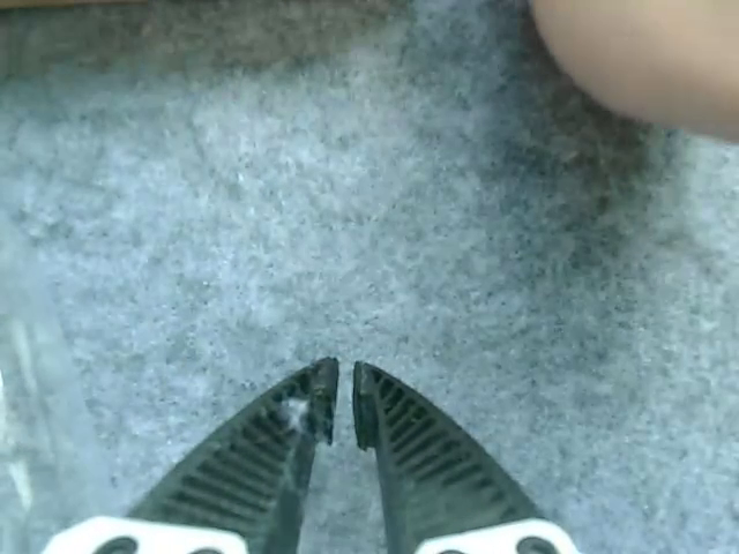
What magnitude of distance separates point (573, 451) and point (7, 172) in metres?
0.162

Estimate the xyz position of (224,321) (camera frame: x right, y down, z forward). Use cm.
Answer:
(-4.0, 1.1, 13.1)

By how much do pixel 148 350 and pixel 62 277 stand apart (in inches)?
1.11

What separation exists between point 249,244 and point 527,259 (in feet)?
0.242

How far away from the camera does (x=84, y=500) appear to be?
0.124 metres

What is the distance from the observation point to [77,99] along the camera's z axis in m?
0.136

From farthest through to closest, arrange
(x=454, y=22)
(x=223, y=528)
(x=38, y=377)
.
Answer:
1. (x=454, y=22)
2. (x=38, y=377)
3. (x=223, y=528)

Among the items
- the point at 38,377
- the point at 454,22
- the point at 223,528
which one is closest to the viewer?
the point at 223,528

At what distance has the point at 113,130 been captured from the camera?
136 mm

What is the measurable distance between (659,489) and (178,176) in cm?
15.0

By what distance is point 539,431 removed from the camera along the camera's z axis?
136 millimetres

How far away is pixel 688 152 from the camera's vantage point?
148 millimetres

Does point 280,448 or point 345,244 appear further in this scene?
point 345,244

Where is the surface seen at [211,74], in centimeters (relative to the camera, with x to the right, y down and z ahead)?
(-4.6, -5.4, 14.0)

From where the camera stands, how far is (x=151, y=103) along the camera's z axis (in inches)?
5.41

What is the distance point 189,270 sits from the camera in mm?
132

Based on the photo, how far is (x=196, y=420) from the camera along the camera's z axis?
0.421 feet

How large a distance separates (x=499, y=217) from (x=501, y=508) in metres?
0.080

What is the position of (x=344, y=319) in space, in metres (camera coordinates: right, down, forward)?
(-0.010, 0.011, 0.134)

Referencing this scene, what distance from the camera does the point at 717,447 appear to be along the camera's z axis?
13.9 centimetres

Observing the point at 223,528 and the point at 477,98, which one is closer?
the point at 223,528

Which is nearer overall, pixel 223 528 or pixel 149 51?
pixel 223 528

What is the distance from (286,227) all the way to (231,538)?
79mm
